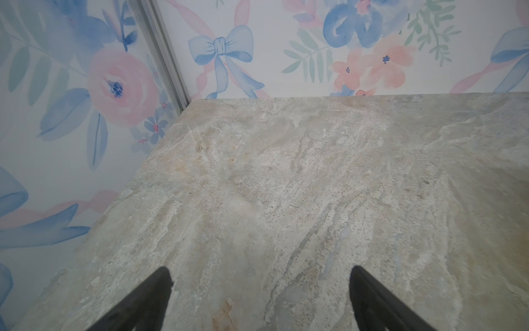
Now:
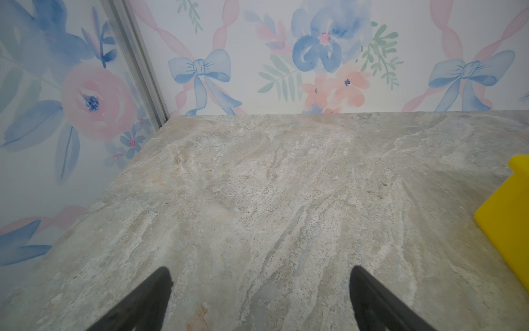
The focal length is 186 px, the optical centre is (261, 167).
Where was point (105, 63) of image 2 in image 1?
[126, 46]
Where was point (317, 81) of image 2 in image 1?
[350, 58]
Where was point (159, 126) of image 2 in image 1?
[181, 110]
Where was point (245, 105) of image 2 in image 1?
[267, 87]
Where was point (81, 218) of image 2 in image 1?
[112, 203]
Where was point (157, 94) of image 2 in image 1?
[178, 76]
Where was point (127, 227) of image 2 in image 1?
[154, 216]
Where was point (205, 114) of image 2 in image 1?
[226, 97]
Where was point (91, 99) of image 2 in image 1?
[115, 85]
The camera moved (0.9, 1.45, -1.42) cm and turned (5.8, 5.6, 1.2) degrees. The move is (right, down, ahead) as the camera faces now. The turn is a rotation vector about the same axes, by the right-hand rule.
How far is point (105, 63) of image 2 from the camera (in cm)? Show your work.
Same point in image 1: (126, 46)
Lens distortion: small, but non-square pixels can throw off triangulation
Estimated depth ≈ 32.7 cm
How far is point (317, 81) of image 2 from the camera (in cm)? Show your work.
Same point in image 1: (350, 58)
Lens distortion: small, but non-square pixels can throw off triangulation
Estimated depth ≈ 41.3 cm
